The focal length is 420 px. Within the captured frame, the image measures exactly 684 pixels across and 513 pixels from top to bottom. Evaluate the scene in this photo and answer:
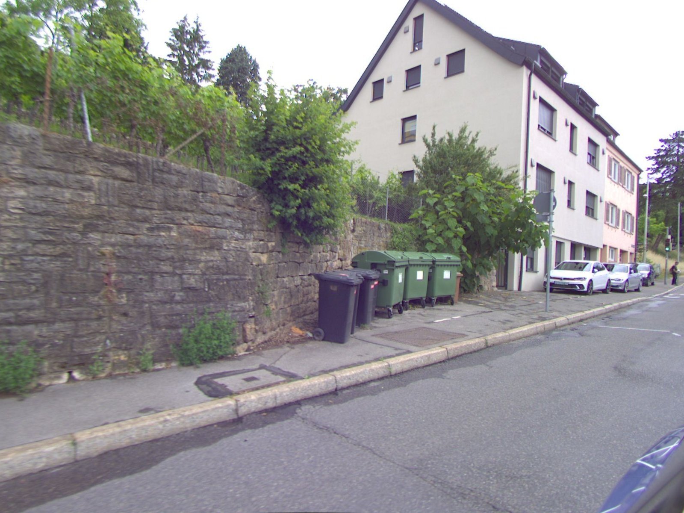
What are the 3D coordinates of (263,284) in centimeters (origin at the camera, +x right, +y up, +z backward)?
(-119, -40, -632)

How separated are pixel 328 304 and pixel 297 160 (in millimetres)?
2282

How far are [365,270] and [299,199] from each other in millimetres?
2108

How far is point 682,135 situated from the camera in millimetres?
68386

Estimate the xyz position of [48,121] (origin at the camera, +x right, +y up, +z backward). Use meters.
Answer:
(-3.32, 1.48, -4.55)

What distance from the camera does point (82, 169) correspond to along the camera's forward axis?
4.61 meters

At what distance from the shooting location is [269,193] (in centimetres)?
682

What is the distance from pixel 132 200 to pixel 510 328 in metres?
7.36

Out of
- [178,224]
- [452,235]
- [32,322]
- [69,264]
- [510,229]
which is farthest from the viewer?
[510,229]

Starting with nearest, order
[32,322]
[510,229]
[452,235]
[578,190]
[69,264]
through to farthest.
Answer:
[32,322] → [69,264] → [452,235] → [510,229] → [578,190]

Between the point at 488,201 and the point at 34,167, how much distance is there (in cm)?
1263

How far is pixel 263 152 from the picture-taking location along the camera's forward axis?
21.8 feet

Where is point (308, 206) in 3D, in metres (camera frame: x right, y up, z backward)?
(-0.57, 0.80, -7.02)

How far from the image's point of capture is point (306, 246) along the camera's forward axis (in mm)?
7865

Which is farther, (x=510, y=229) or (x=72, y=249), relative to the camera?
(x=510, y=229)

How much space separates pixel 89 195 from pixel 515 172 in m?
17.3

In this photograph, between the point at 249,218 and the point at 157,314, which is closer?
the point at 157,314

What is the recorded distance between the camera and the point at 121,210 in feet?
15.9

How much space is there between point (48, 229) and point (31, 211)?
241 mm

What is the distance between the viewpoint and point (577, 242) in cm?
2523

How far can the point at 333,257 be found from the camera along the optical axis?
926 cm

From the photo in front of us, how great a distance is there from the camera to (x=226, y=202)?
19.5 feet
